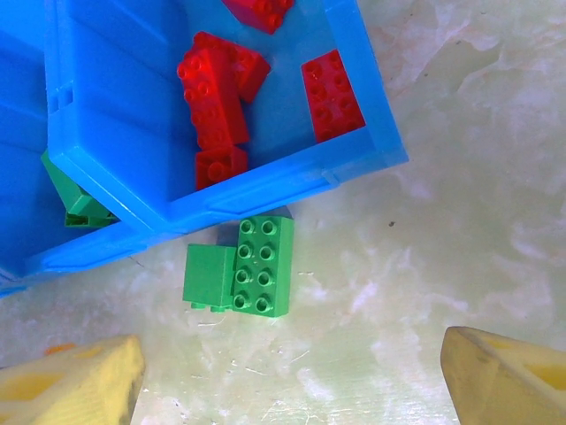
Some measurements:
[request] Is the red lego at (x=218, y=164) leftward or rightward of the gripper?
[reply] Left, judging by the image.
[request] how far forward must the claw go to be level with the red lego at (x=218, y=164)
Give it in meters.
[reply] Approximately 0.158 m.
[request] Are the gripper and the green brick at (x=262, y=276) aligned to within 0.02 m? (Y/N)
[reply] N.
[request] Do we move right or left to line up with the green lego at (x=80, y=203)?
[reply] Hmm, left.
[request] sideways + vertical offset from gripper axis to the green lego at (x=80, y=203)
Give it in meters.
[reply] Go 0.151 m left and 0.025 m down.
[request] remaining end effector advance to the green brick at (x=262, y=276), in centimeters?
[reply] Estimated 11.3 cm.
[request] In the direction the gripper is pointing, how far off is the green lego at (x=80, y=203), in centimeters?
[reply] 15.9 cm.
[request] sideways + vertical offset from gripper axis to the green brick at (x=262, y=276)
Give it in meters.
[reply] It's 0.017 m left and 0.056 m down.
